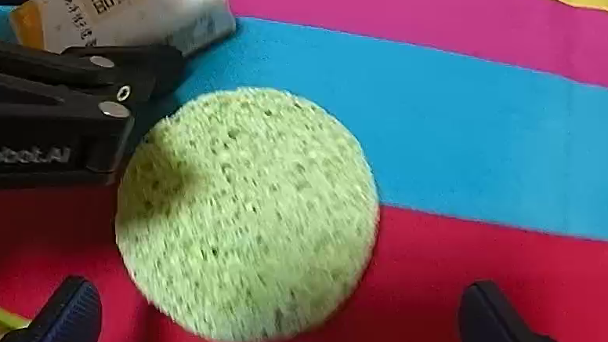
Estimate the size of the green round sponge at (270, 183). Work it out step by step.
Actual size ≈ 7.3 cm
Opposite edges: (171, 317), (325, 111)
Size in pixels = √((325 − 171)² + (317 − 111)²) = 257 px
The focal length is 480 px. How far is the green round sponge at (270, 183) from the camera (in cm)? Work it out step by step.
Depth = focal length × actual size ÷ size in pixels = 480 × 7.3 ÷ 257 = 13.6 cm
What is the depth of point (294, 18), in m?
0.176
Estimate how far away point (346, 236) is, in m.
0.127
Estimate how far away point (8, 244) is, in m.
0.146
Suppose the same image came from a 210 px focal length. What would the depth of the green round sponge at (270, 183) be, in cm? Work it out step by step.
Depth = focal length × actual size ÷ size in pixels = 210 × 7.3 ÷ 257 = 6.0 cm
